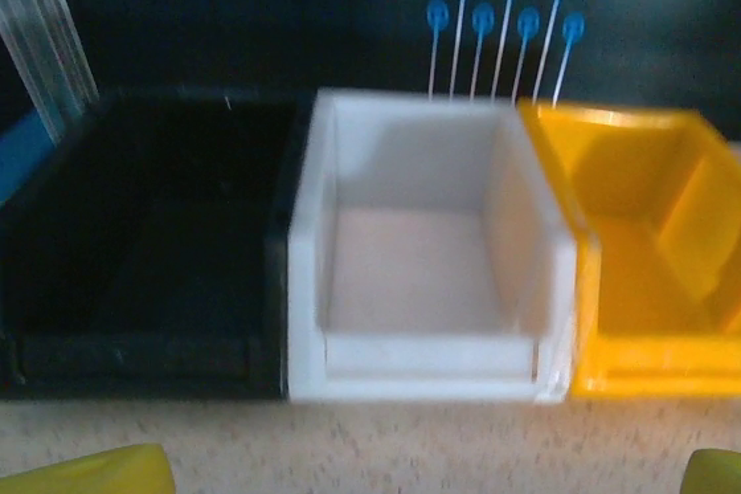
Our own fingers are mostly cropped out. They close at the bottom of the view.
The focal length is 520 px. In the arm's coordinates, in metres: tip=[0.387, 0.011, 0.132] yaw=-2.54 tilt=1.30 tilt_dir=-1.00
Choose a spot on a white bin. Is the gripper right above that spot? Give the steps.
White bin: at (432, 372)
Where the gripper would land: below the picture
Offset right in the picture: about 0.010 m
Offset up in the picture: about 0.091 m
Picture right, in the arm's axes = (cos(yaw), sin(yaw)) = (cos(-2.54), sin(-2.54)) = (-0.824, -0.566)
Picture up, in the arm's axes = (-sin(yaw), cos(yaw)) = (0.566, -0.824)
Move = offset right * picture right + offset up * picture up = 0.010 * (-0.824, -0.566) + 0.091 * (0.566, -0.824) = (0.043, -0.081) m
Goal = tip + move = (0.387, 0.011) + (0.043, -0.081) = (0.430, -0.070) m
Length of the move = sqrt(0.043^2 + (-0.081)^2) = 0.092 m
Lined up (within 0.02 m)? 0.092 >= 0.02, so no
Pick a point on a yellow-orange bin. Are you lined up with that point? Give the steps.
Yellow-orange bin: at (683, 366)
Where the gripper would land: below the picture
Offset right in the picture: about 0.125 m
Offset up in the picture: about 0.102 m
Picture right, in the arm's axes = (cos(yaw), sin(yaw)) = (cos(-2.54), sin(-2.54)) = (-0.824, -0.566)
Picture up, in the arm's axes = (-sin(yaw), cos(yaw)) = (0.566, -0.824)
Move = offset right * picture right + offset up * picture up = 0.125 * (-0.824, -0.566) + 0.102 * (0.566, -0.824) = (-0.045, -0.155) m
Goal = tip + move = (0.387, 0.011) + (-0.045, -0.155) = (0.342, -0.144) m
Length of the move = sqrt((-0.045)^2 + (-0.155)^2) = 0.161 m
Lined up (within 0.02 m)? 0.161 >= 0.02, so no
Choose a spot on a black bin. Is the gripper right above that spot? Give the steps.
Black bin: at (140, 351)
Where the gripper would land: below the picture
Offset right in the picture: about -0.109 m
Offset up in the picture: about 0.088 m
Picture right, in the arm's axes = (cos(yaw), sin(yaw)) = (cos(-2.54), sin(-2.54)) = (-0.824, -0.566)
Picture up, in the arm's axes = (-sin(yaw), cos(yaw)) = (0.566, -0.824)
Move = offset right * picture right + offset up * picture up = -0.109 * (-0.824, -0.566) + 0.088 * (0.566, -0.824) = (0.140, -0.011) m
Goal = tip + move = (0.387, 0.011) + (0.140, -0.011) = (0.527, 0.000) m
Length of the move = sqrt(0.140^2 + (-0.011)^2) = 0.140 m
Lined up (within 0.02 m)? 0.140 >= 0.02, so no
